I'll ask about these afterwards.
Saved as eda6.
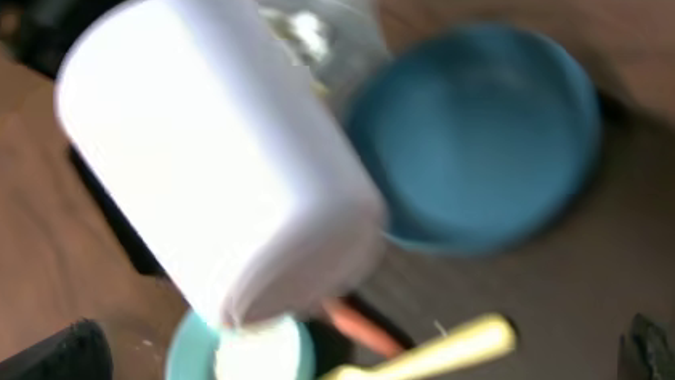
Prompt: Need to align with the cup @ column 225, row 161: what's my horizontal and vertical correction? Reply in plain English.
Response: Getting the TCP in line with the cup @ column 225, row 161 takes 1.3 inches to the left and 0.7 inches up.

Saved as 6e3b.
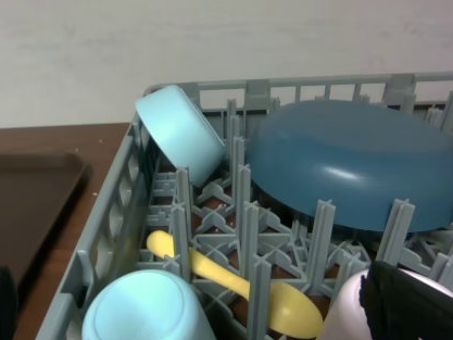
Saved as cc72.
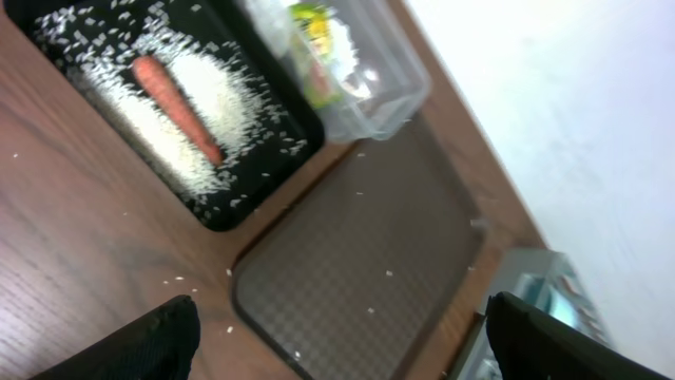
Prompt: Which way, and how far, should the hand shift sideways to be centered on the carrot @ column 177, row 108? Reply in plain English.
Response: I need to move sideways to line up with the carrot @ column 177, row 108, and the move is 6.8 inches to the left.

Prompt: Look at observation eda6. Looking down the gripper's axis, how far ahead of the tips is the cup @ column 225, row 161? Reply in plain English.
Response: The along-axis distance from the fingertips to the cup @ column 225, row 161 works out to 1.9 inches.

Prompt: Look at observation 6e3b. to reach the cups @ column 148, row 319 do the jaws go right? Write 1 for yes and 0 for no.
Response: 0

